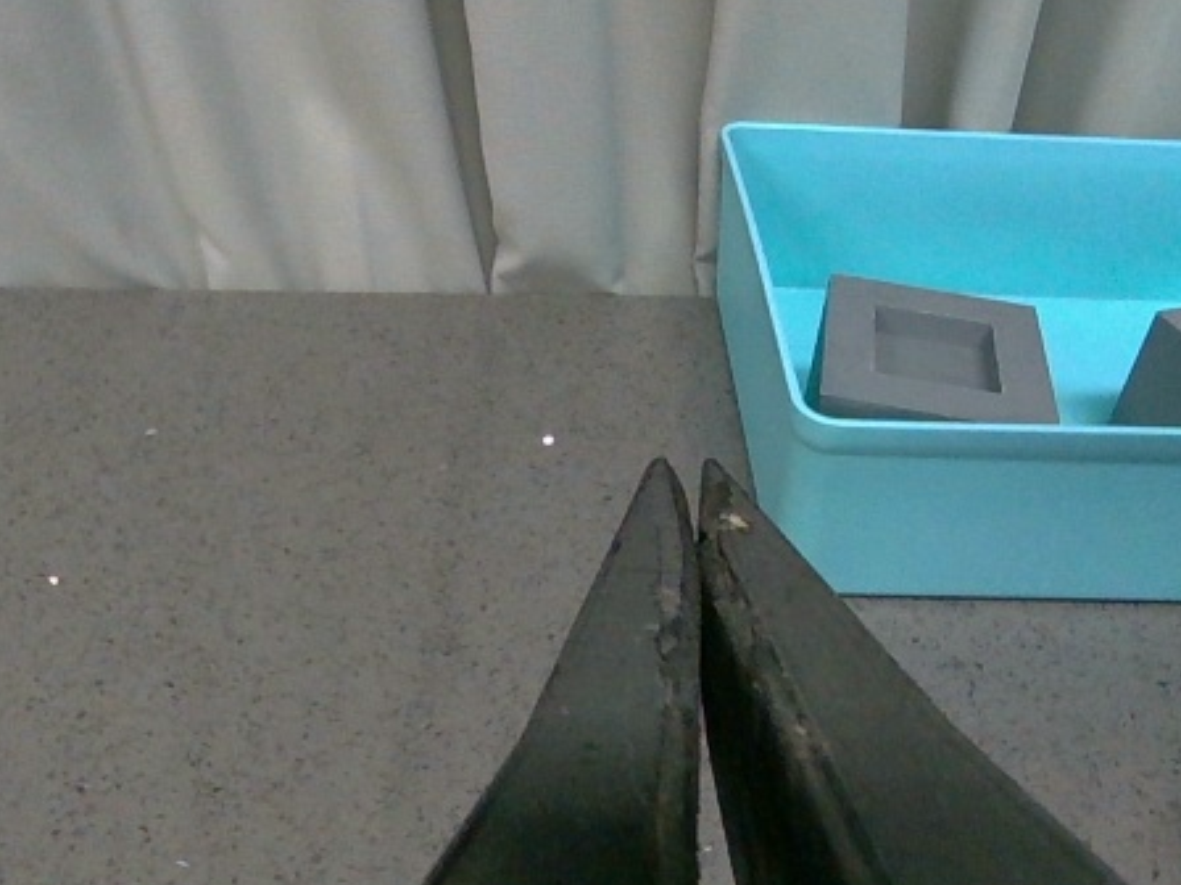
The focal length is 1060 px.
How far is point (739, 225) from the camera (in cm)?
49.7
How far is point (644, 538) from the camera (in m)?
0.09
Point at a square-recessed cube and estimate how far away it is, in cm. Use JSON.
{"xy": [900, 351], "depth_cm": 45.0}
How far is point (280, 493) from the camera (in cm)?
47.0
